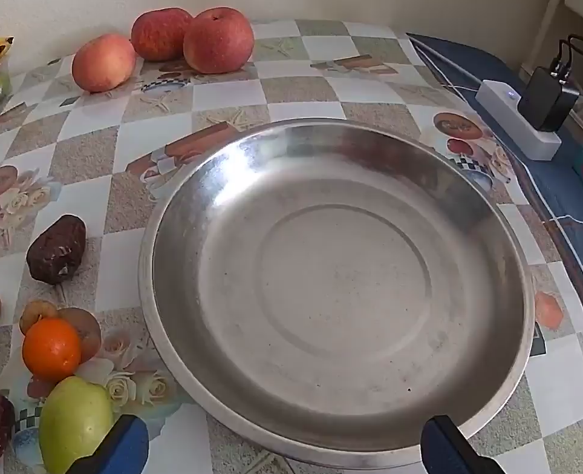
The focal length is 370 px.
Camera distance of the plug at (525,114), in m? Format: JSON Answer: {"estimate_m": 0.336}
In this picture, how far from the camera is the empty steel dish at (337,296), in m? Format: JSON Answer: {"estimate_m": 0.219}
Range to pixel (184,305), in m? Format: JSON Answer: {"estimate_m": 0.195}
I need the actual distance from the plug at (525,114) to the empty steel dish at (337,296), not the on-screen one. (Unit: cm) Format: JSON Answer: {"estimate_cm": 31.3}
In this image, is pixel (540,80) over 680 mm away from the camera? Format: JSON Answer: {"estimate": false}
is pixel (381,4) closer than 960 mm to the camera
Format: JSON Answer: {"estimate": true}
